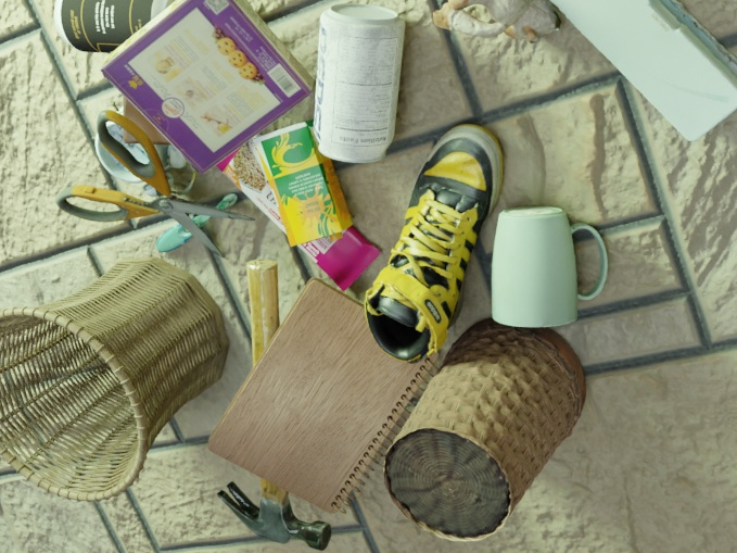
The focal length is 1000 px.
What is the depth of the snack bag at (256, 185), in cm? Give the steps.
Opposite edges: (237, 151), (364, 272)
Real size ≈ 18.6 cm
Size in pixels = √((364 - 237)² + (272 - 151)²) = 175 px
Distance from the camera = focal length × real size / size in pixels = 1000 × 18.6 / 175 = 106.3 cm
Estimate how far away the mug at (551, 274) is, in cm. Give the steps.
Opposite edges: (548, 206), (548, 327)
Real size ≈ 11.5 cm
Size in pixels = 327 - 206 = 121 px
Distance from the camera = focal length × real size / size in pixels = 1000 × 11.5 / 121 = 95.0 cm
